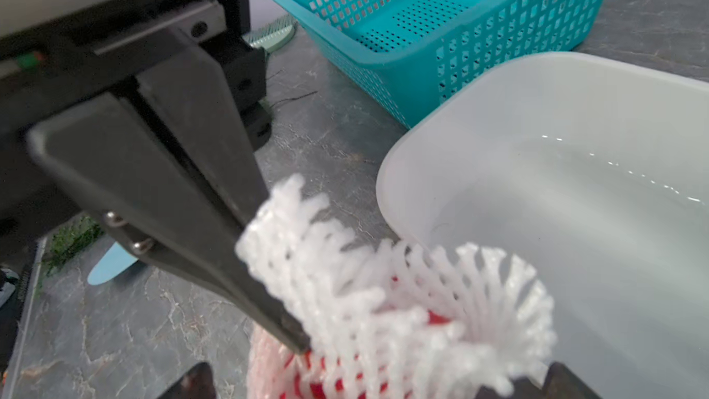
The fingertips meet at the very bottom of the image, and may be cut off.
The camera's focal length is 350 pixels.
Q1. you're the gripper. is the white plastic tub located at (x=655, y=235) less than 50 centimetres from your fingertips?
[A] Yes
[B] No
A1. [A]

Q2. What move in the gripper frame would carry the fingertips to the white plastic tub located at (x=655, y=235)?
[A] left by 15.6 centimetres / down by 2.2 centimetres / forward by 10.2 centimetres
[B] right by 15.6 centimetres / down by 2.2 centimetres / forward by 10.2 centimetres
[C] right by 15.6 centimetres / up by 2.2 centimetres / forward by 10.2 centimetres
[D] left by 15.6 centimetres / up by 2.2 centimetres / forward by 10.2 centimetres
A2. [B]

